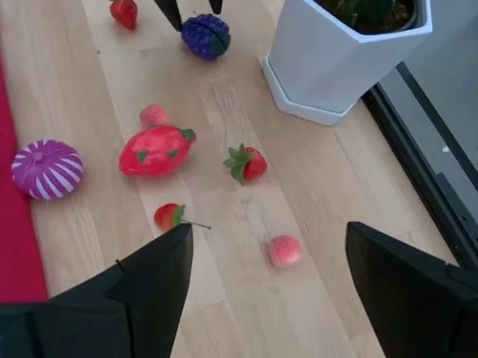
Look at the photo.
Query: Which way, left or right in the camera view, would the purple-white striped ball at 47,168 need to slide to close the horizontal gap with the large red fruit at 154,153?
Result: right
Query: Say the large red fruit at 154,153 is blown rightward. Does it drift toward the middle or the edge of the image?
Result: the middle
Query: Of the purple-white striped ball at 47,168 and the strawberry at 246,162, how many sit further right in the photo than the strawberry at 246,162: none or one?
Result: none
